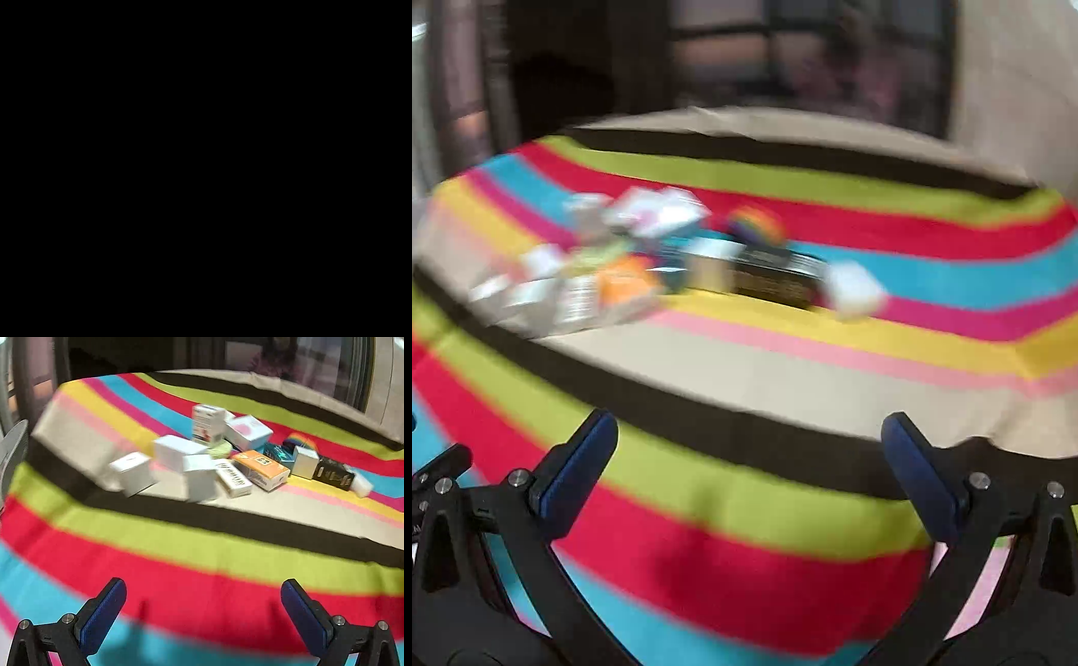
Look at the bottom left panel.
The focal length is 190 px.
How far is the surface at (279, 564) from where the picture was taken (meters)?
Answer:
0.155 meters
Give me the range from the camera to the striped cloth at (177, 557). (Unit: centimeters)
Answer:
16.1 centimeters
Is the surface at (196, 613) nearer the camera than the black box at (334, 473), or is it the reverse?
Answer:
The surface at (196, 613)
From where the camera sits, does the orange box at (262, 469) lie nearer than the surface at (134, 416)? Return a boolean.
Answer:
True
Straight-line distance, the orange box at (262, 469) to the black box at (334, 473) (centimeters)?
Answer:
15.1 centimeters
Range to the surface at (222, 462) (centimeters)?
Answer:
26.7 centimeters
